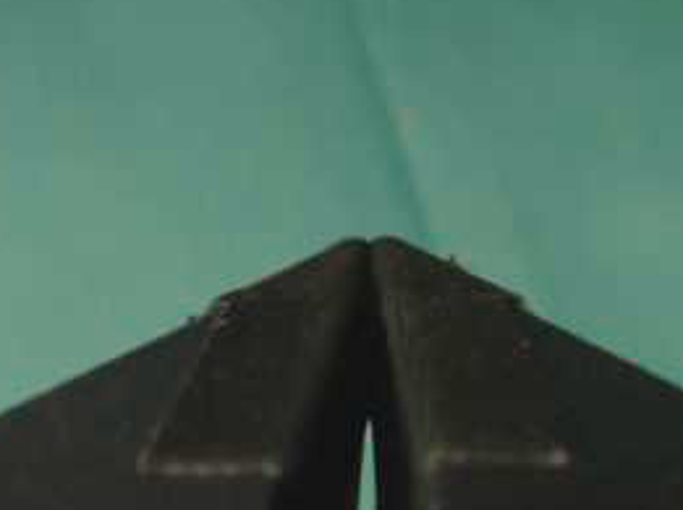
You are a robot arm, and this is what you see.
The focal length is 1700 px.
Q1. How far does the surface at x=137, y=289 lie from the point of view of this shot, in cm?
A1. About 30.4 centimeters.

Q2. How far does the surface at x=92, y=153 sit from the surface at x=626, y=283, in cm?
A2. roughly 9.7 centimeters

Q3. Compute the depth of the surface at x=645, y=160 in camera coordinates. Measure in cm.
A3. Somewhere near 29.9 centimeters.

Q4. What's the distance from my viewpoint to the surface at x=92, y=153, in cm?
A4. About 30.2 centimeters from the camera.

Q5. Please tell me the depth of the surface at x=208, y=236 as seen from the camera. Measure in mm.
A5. Somewhere near 303 millimeters.

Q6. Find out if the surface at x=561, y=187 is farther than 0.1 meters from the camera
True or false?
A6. True.

